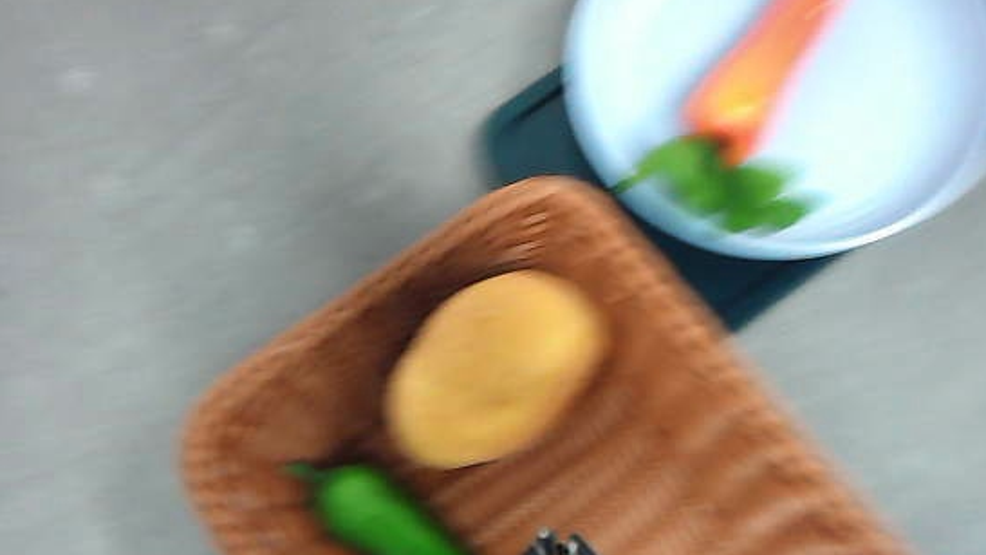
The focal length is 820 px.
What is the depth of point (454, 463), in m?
0.326
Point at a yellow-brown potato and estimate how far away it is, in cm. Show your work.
Location: (502, 355)
Edge pixels: (407, 454), (575, 285)
Span in the image = √((575 - 407)² + (454 - 285)²) = 238 px
Real span ≈ 9.5 cm
Distance from the camera = focal length · real span / span in the image = 820 · 9.5 / 238 = 32.7 cm
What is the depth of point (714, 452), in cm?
33.2
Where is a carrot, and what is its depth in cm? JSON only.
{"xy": [728, 111], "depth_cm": 37.0}
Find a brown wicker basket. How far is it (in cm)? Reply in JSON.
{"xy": [687, 478], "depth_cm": 35.0}
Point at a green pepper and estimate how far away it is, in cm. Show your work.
Location: (367, 512)
Edge pixels: (365, 552), (412, 502)
Span in the image = √((412 - 365)² + (552 - 502)²) = 69 px
Real span ≈ 2.7 cm
Distance from the camera = focal length · real span / span in the image = 820 · 2.7 / 69 = 32.1 cm
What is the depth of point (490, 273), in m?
0.353
